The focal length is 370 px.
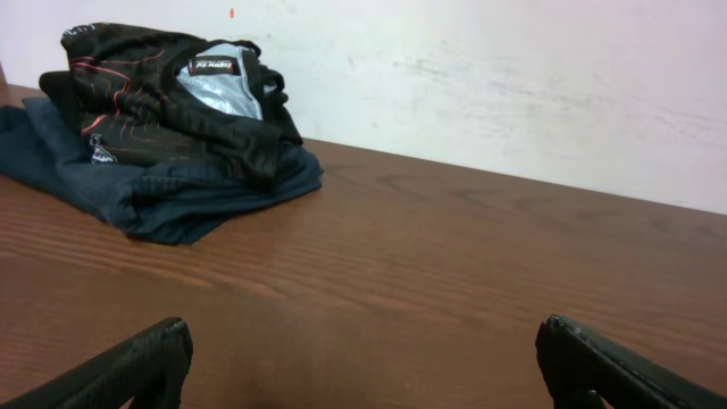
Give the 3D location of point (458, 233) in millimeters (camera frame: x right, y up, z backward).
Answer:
(113, -34, -450)

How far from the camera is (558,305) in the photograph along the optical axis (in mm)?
373

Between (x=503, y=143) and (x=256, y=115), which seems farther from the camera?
(x=503, y=143)

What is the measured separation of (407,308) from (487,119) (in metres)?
0.369

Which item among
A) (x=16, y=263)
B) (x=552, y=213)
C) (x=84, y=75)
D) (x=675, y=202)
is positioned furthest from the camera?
(x=675, y=202)

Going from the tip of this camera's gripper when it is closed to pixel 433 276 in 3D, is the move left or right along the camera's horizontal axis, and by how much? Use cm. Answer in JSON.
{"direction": "right", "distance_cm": 7.0}

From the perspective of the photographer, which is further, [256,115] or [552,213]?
[552,213]

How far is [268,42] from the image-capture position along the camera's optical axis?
532 mm

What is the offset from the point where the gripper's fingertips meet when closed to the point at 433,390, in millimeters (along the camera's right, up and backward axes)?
(51, -102, -175)

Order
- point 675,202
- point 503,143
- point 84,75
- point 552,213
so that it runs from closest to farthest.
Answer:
1. point 84,75
2. point 552,213
3. point 503,143
4. point 675,202

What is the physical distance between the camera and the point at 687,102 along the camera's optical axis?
560mm

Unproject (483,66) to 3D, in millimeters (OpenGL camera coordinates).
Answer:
(173, 204, -539)

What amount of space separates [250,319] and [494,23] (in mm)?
489

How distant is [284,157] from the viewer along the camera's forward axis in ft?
1.362

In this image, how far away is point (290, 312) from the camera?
306 millimetres

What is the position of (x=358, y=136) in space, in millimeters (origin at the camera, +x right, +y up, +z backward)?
(-12, 111, -603)

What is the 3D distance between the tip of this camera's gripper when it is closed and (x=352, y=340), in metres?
0.213

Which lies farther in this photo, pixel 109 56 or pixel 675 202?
pixel 675 202

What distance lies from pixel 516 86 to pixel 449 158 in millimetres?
147

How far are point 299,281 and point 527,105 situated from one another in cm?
44.5

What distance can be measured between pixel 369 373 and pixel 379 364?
0.012 metres

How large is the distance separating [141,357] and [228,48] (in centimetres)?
41.5

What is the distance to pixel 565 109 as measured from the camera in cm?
56.8

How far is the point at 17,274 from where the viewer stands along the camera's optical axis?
288 mm

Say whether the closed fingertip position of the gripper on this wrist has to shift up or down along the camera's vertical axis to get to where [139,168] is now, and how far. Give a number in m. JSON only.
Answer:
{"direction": "up", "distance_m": 0.067}

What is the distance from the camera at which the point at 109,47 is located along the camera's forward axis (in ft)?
1.227

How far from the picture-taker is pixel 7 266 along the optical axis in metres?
0.293
